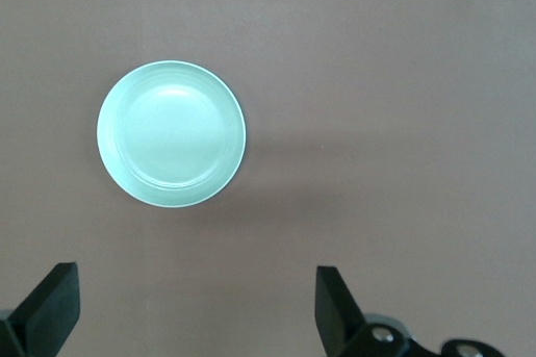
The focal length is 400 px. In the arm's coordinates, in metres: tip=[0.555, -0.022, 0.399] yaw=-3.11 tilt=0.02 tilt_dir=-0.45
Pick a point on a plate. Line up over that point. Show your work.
Plate: at (170, 120)
Spot straight below the gripper: (222, 140)
Offset right in the image ≈ -0.071 m
Offset up in the image ≈ 0.028 m
Image right, in the arm's axes = (cos(yaw), sin(yaw)) = (cos(-3.11), sin(-3.11)) = (-1.000, -0.032)
Image up, in the arm's axes = (-sin(yaw), cos(yaw)) = (0.032, -1.000)
Move = offset right · image right + offset up · image up = -0.071 · (-1.000, -0.032) + 0.028 · (0.032, -1.000) = (0.072, -0.026) m
Goal = tip + move = (0.555, -0.022) + (0.072, -0.026) = (0.627, -0.048) m
Length of the move = √(0.072² + (-0.026)²) = 0.077 m
Lined up to begin with (within 0.02 m)? 0.077 ≥ 0.02, so no
